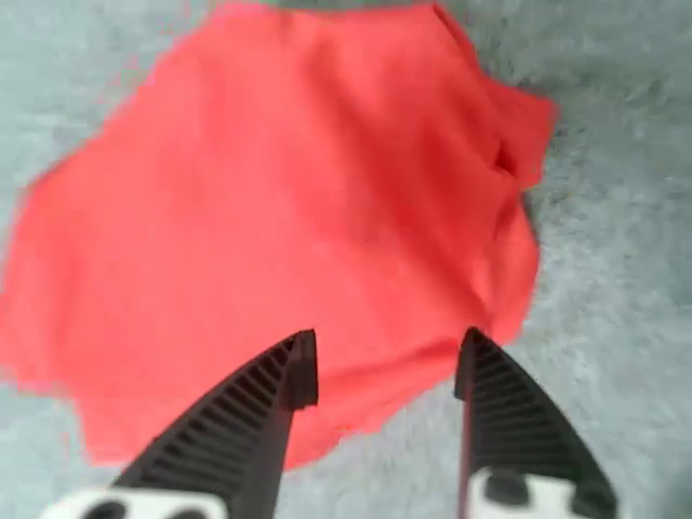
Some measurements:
The red shirt located at x=271, y=207 appears at a camera distance of 0.161 m.
Comparing the point at x=227, y=421 with the point at x=668, y=461, the object at greater depth is the point at x=668, y=461.
The depth of the point at x=504, y=237 is 0.176 m.
From the viewpoint of this photo, the point at x=195, y=224 is 0.168 m away.
Judging by eye, the point at x=675, y=486 is 0.214 m from the camera.
In the real scene, the point at x=686, y=482 and the red shirt located at x=271, y=207 are separated by 0.216 m, point to point.
Measured from the camera, the point at x=686, y=482 is 0.213 m away.
